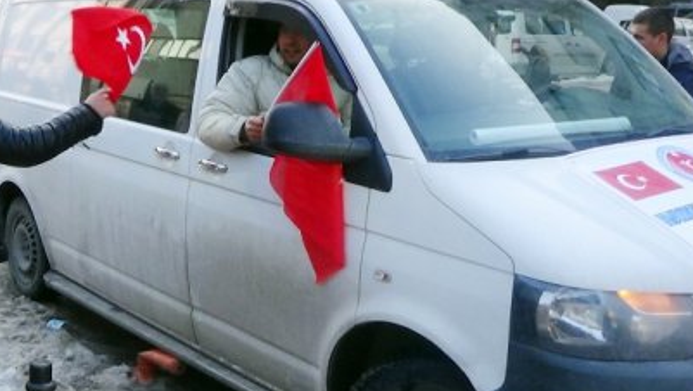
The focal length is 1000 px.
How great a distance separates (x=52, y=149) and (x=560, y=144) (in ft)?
5.84

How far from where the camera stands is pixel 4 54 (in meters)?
6.26

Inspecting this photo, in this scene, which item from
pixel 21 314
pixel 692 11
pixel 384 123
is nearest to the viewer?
pixel 384 123

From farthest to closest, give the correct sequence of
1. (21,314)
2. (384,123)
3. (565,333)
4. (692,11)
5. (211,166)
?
(692,11) > (21,314) > (211,166) > (384,123) > (565,333)

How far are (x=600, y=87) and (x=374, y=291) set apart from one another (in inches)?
51.6

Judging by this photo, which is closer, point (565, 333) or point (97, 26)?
point (565, 333)

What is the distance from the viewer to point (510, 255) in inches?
122

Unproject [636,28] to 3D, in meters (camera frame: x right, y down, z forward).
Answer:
(1.76, -1.02, 6.27)

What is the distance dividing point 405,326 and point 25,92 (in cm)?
349

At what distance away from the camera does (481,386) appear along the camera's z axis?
3155 mm

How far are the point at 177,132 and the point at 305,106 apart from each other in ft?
4.00

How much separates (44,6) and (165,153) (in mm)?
1959

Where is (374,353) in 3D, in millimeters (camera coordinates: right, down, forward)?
(102, 590, 3738)

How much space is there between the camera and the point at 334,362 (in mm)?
3773

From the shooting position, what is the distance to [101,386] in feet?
16.4

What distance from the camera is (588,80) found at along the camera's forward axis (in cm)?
407

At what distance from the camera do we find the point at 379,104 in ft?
11.8

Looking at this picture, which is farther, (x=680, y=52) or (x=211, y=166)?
(x=680, y=52)

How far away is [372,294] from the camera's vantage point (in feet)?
11.6

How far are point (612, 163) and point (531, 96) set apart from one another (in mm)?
460

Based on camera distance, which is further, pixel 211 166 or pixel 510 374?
pixel 211 166

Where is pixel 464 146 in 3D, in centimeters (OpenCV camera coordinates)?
(41, -17, 351)

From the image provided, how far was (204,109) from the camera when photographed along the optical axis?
4202mm
